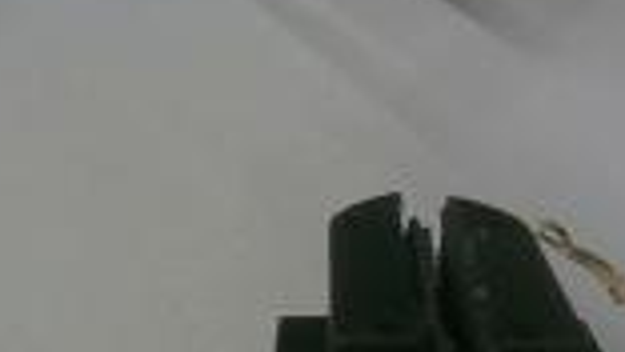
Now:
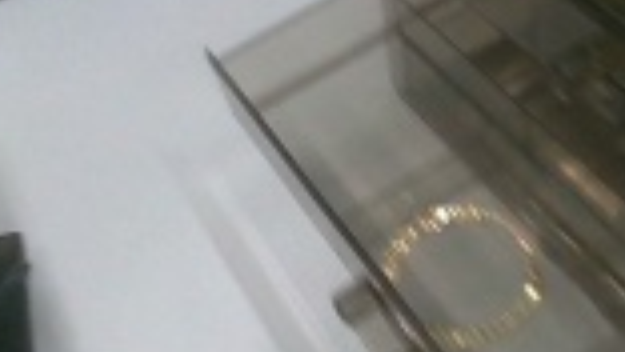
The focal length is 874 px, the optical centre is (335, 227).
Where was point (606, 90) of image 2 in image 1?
out of view
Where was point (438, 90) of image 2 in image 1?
out of view
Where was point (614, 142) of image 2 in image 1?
out of view
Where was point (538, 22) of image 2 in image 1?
out of view
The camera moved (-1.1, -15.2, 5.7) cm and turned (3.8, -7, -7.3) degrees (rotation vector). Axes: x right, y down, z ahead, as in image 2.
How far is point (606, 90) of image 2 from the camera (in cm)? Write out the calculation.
In image 1: out of view, so can't triangulate
Depth by eye ≈ 20.9 cm
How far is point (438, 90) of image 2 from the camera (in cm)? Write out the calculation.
In image 1: out of view, so can't triangulate
Depth by eye ≈ 30.5 cm
